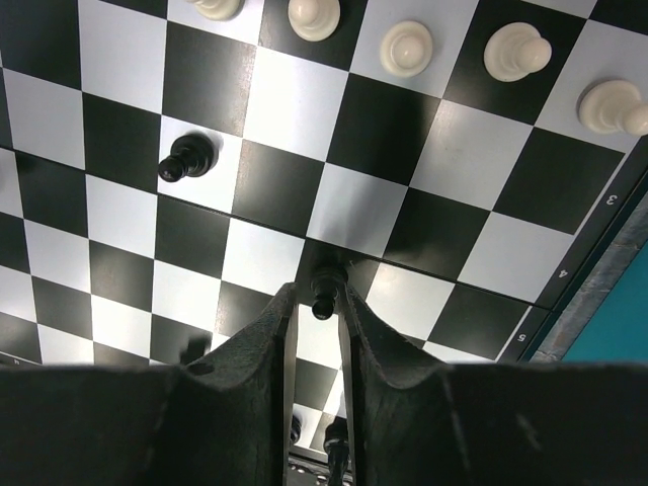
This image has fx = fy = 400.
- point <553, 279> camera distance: 0.15 m.
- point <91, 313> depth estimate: 0.20 m.
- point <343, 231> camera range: 0.16 m.
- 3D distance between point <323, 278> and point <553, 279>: 0.09 m.
